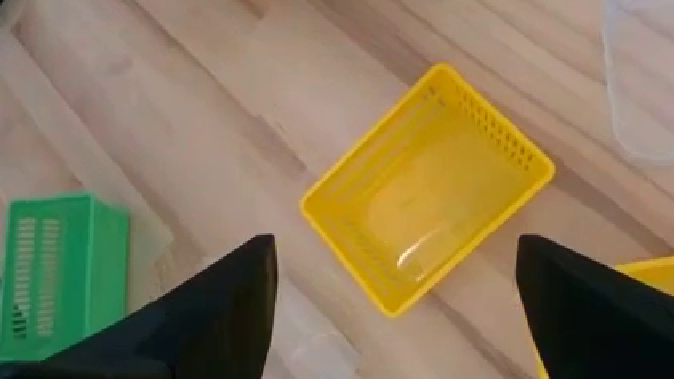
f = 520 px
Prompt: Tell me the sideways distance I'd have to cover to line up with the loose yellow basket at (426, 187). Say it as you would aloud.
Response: five centimetres to the right

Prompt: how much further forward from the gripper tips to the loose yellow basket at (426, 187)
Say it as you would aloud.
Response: twenty-nine centimetres

